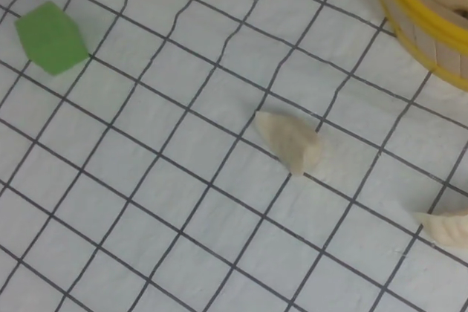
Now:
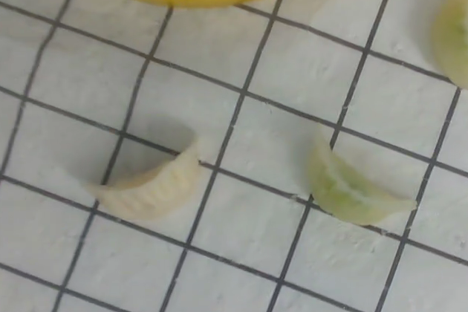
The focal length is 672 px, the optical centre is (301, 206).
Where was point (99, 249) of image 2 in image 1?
[416, 264]
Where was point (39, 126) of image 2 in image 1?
[387, 170]
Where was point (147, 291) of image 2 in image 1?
[447, 302]
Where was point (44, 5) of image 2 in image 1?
[404, 90]
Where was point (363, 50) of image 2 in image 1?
out of view
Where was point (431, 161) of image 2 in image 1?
out of view
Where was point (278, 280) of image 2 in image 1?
out of view
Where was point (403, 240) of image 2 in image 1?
out of view
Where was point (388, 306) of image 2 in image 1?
out of view
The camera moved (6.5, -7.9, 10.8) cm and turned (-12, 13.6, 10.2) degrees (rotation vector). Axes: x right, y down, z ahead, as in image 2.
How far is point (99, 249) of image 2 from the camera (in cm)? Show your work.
In image 1: (416, 264)
Lens distortion: small
Without the rotation = (416, 264) rotated by (12, -13.6, -10.2) degrees = (252, 116)
Shift in x = 252 - 99 = 153 px
Pixels from centre = 252 - 301 = -49 px
Depth = (focal length * move right - pixels from centre * move ahead) / shift = (672 * 6.5 - (-49) * 10.8) / 153 = (4368 - (-529.2)) / 153 = 4897.2 / 153 = 32.0 cm
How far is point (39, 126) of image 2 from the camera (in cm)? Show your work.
In image 1: (387, 170)
Lens distortion: small
Without the rotation = (387, 170) rotated by (12, -13.6, -10.2) degrees = (206, 24)
Shift in x = 206 - 39 = 167 px
Pixels from centre = 206 - 301 = -95 px
Depth = (focal length * move right - pixels from centre * move ahead) / shift = (672 * 6.5 - (-95) * 10.8) / 167 = (4368 - (-1026)) / 167 = 5394 / 167 = 32.3 cm
